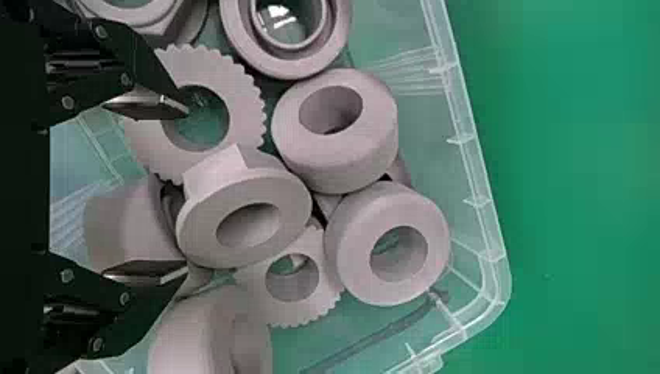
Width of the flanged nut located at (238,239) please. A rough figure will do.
Probably around 9 centimeters.
